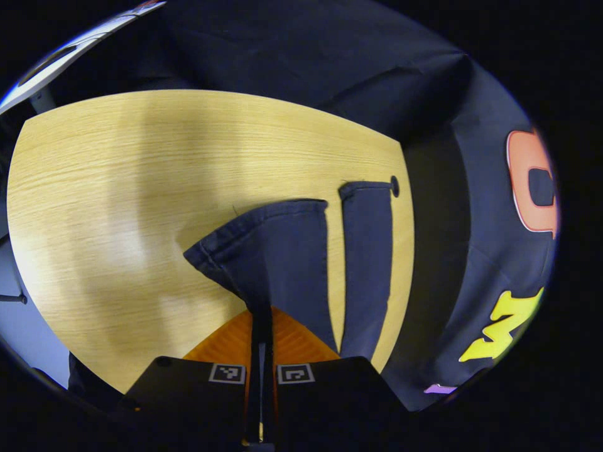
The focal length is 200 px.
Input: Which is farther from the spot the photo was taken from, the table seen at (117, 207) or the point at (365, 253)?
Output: The point at (365, 253)
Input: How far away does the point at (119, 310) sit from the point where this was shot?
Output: 102 mm
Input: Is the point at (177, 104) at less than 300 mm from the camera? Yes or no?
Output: Yes
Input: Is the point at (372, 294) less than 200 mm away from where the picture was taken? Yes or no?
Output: No
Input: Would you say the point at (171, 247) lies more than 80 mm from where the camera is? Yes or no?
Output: Yes
